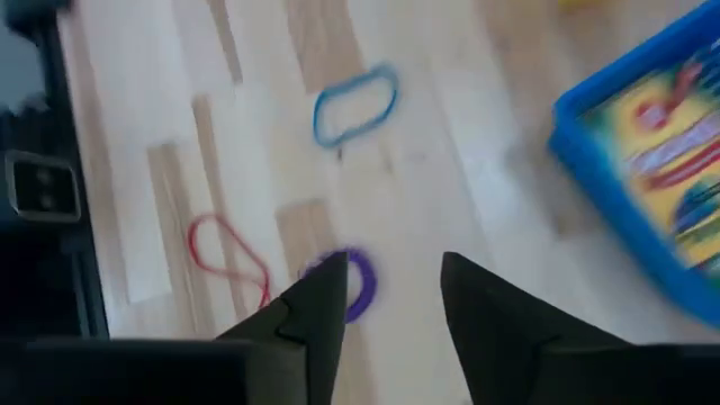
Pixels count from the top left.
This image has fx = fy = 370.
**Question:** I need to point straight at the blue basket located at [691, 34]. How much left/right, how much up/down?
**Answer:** 17.2 cm right, 7.2 cm up.

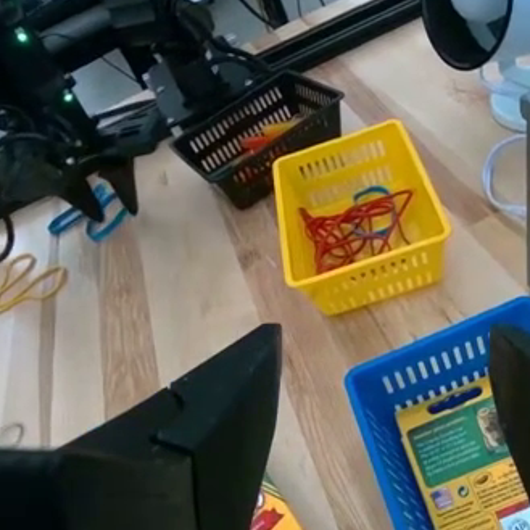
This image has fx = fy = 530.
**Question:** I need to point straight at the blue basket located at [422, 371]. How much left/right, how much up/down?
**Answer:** 3.8 cm right, 10.9 cm down.

